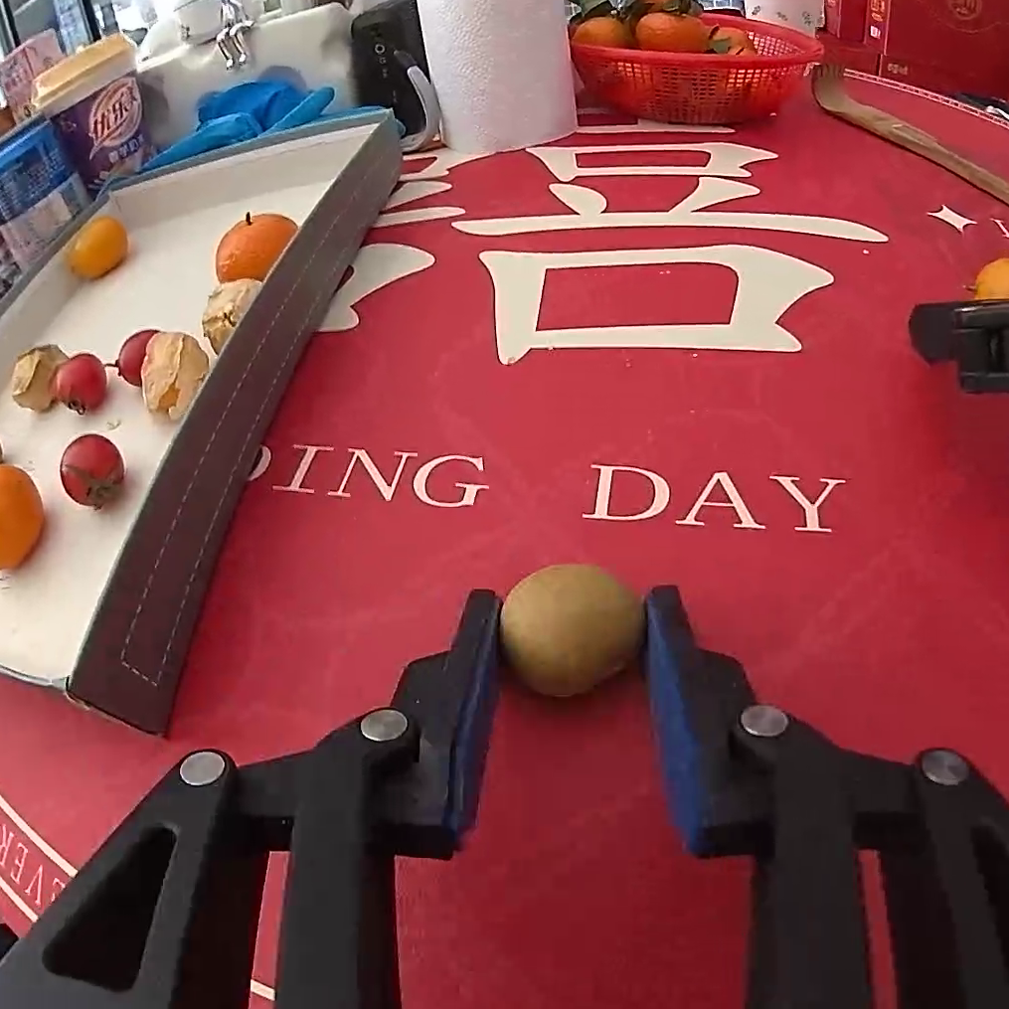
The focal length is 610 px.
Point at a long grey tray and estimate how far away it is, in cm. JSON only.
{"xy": [256, 375], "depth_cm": 16.3}
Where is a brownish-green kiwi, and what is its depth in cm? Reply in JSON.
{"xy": [571, 628], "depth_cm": 10.4}
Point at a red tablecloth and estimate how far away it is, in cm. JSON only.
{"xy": [934, 619], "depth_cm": 12.1}
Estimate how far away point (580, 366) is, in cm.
18.3
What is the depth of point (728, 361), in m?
0.180
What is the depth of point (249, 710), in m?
0.118
